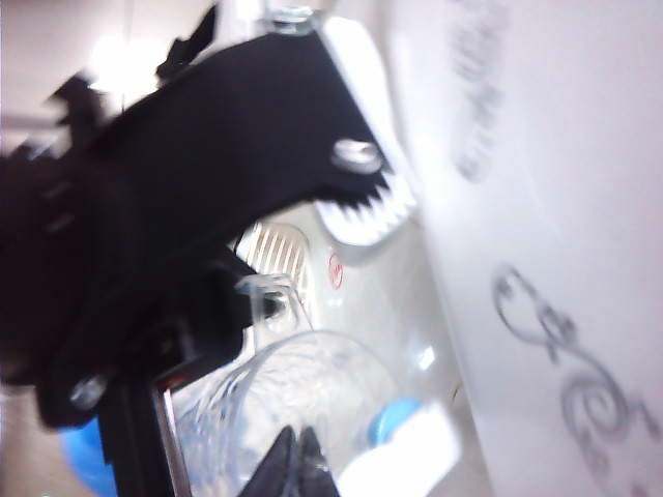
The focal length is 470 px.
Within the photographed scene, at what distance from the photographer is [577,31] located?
9.5 cm

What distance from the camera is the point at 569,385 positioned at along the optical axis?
93mm

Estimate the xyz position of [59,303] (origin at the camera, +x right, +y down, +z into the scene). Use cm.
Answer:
(-6.6, 1.4, 11.3)

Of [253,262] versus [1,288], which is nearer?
[1,288]

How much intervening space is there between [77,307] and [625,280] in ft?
0.386

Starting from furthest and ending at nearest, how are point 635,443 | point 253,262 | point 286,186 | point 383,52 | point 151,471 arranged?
point 253,262, point 383,52, point 151,471, point 286,186, point 635,443

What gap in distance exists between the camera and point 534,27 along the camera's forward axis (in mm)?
106

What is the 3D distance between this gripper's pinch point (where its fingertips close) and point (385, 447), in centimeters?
3.9

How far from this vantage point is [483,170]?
118mm

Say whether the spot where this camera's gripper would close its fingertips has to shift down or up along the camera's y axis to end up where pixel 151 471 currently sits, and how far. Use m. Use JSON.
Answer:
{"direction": "down", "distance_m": 0.023}

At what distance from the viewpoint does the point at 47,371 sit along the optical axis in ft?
0.380

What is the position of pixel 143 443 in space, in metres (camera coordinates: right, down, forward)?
(-0.052, 0.053, 0.128)

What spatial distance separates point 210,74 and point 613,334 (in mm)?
104

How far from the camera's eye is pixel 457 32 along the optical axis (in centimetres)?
13.2

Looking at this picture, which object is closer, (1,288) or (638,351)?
(638,351)

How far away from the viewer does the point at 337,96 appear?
111 mm

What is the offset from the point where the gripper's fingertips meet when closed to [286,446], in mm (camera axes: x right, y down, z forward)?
(-1, 0, -8)

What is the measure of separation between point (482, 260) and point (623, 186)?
38 mm

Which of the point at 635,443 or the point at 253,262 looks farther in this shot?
the point at 253,262

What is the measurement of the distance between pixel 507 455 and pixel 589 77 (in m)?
0.083

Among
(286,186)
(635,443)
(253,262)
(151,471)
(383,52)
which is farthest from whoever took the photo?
(253,262)

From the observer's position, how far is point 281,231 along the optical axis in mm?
379

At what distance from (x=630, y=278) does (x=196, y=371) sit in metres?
0.116

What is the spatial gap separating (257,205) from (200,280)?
0.179 ft

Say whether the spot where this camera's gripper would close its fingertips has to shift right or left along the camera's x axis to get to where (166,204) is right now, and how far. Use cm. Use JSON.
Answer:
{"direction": "left", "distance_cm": 3.3}

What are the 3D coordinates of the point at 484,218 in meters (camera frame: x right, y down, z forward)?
(0.036, -0.007, 0.116)

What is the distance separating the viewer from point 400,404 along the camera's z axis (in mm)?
151
